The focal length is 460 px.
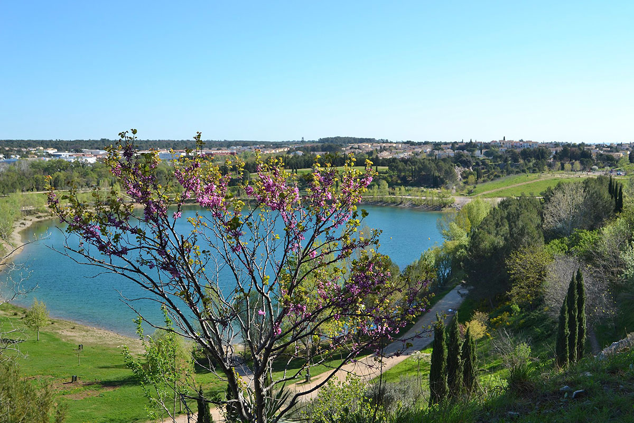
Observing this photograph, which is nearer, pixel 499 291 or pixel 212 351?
pixel 212 351

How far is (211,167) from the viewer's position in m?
5.52

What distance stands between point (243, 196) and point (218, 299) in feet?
7.25

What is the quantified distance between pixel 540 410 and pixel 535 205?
118ft

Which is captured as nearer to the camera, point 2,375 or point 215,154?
point 215,154

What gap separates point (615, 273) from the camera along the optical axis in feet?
66.0

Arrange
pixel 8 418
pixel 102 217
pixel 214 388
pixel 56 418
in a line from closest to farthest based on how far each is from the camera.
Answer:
1. pixel 102 217
2. pixel 8 418
3. pixel 56 418
4. pixel 214 388

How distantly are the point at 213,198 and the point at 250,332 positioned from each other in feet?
7.92

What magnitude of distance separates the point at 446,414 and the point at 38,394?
1087cm

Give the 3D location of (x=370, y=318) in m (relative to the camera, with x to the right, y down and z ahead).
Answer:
(0.63, 1.25, 5.34)

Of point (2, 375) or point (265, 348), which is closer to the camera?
point (265, 348)

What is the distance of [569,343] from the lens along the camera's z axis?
15.4 m

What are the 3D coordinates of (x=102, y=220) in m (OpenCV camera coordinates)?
(-2.22, 0.10, 4.72)

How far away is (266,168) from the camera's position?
578 cm

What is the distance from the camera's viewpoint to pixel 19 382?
9344 mm

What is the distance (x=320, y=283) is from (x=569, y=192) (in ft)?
109

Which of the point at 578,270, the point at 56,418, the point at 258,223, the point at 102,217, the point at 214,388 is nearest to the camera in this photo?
the point at 102,217

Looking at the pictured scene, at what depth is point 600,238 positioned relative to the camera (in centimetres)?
2244

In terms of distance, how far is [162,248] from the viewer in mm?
4805

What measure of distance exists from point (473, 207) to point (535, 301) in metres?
26.0

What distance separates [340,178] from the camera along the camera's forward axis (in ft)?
18.8

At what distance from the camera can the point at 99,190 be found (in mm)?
5906

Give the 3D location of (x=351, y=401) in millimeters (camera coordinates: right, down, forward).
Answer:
(770, 4213, 10156)
